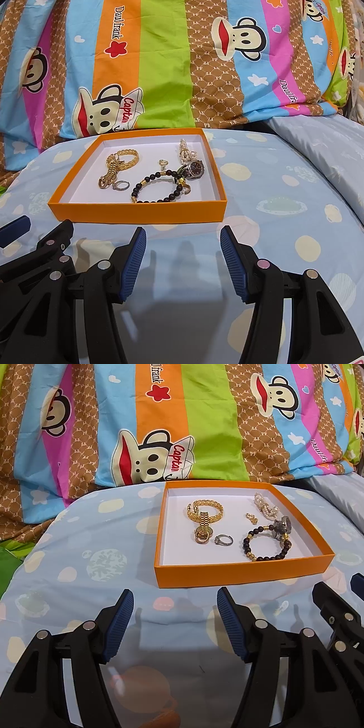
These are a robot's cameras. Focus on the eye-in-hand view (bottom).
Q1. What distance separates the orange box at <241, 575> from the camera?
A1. Estimated at 15.5 cm.

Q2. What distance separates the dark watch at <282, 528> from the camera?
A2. Estimated at 21.6 cm.

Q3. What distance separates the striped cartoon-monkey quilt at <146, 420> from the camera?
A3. Estimated at 34.3 cm.

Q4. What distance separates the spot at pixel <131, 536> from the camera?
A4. Estimated at 22.9 cm.

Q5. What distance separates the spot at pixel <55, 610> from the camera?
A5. Estimated at 13.9 cm.

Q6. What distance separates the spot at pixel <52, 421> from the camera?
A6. Estimated at 31.8 cm.

